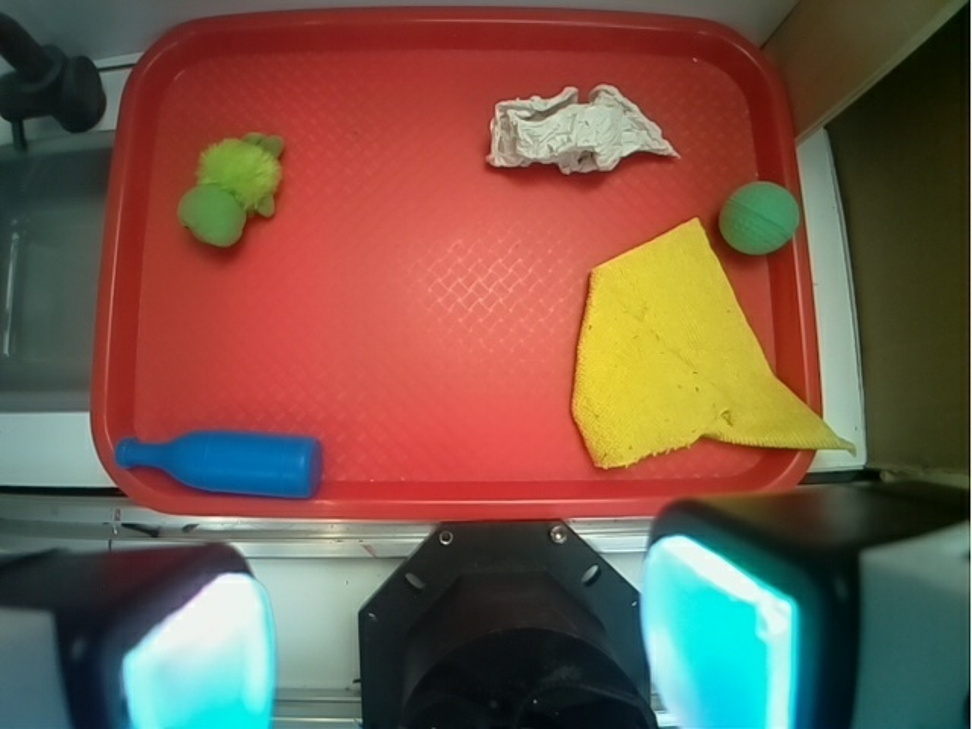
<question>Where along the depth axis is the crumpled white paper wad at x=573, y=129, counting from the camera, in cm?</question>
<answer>29.4 centimetres</answer>
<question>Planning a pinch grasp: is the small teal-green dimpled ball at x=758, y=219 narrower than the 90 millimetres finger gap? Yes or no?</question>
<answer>yes</answer>
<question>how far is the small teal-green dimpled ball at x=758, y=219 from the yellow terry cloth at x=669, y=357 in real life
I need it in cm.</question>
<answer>9.3 centimetres</answer>
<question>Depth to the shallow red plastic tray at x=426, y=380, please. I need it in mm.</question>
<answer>293 millimetres</answer>
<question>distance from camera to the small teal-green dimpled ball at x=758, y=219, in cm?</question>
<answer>27.5 centimetres</answer>
